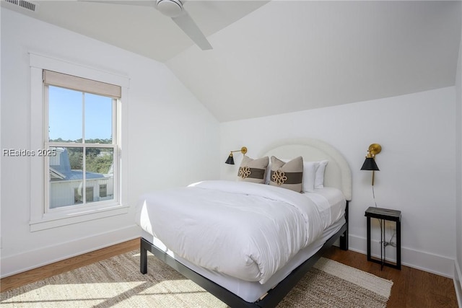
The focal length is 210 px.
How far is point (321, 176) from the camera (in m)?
2.744
